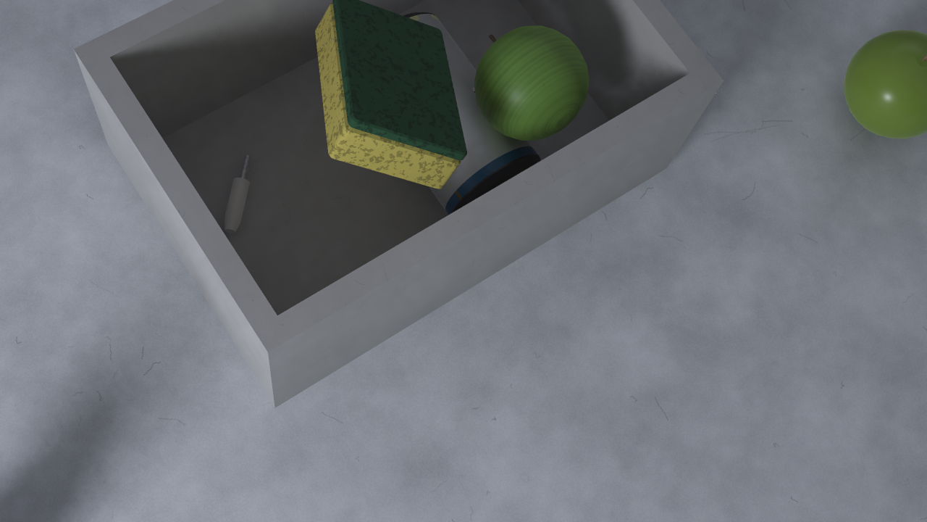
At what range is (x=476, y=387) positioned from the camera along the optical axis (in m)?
0.74

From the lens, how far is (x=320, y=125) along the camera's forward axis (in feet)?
2.58

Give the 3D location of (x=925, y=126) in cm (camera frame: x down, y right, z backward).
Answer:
(-8.8, 30.2, -79.5)

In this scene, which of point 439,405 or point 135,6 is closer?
point 439,405

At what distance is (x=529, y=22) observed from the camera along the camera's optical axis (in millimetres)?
830

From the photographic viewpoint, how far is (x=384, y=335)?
730mm

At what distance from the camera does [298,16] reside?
74.1 cm

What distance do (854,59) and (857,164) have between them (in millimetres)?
70

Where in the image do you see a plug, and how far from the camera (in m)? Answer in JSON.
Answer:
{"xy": [237, 199], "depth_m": 0.751}

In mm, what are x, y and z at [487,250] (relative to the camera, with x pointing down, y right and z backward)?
(-6, 14, -704)

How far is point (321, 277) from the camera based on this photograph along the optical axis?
75.0 centimetres

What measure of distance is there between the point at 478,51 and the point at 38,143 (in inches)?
11.38

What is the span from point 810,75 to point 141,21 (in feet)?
1.49

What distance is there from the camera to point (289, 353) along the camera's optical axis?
636 millimetres

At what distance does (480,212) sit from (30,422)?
289mm

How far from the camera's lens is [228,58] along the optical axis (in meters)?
0.73

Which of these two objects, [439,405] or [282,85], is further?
[282,85]

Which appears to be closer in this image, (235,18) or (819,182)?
(235,18)
